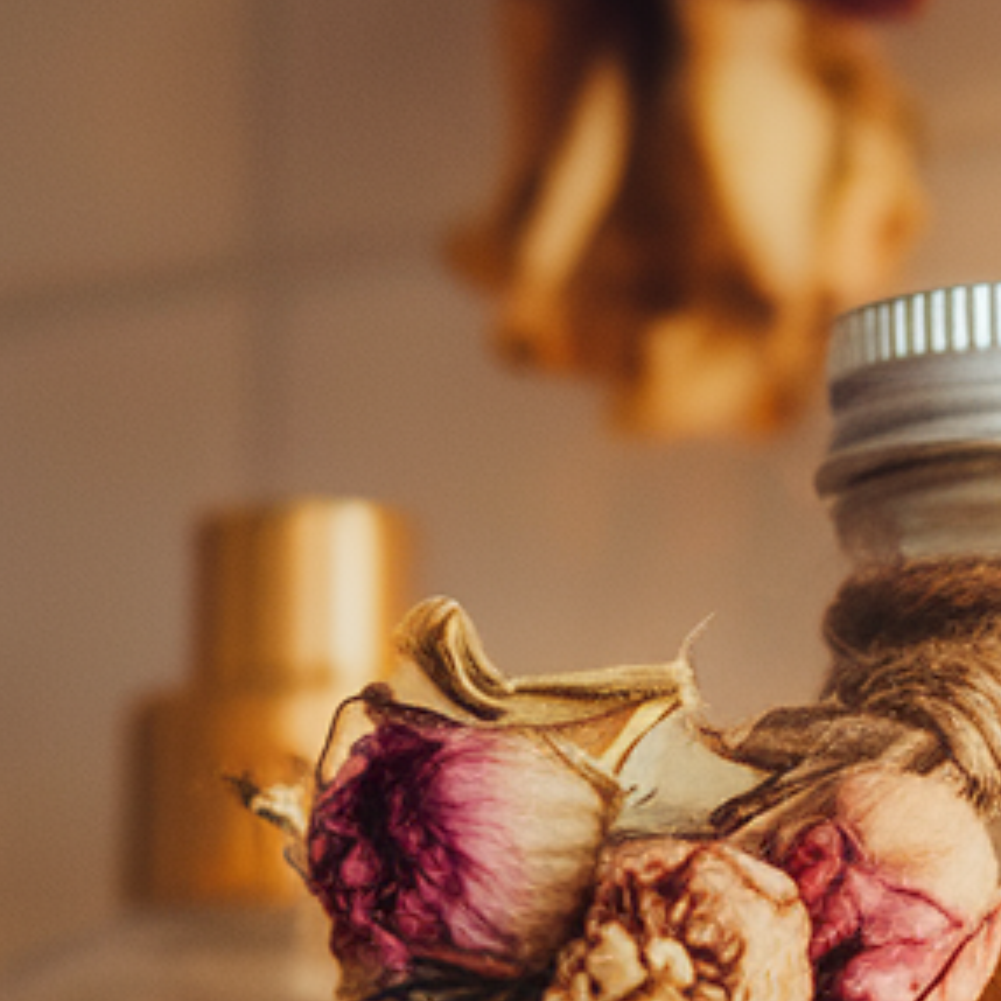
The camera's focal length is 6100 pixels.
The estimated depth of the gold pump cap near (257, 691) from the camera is 47.9 centimeters.
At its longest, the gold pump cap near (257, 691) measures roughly 3.5 centimeters.
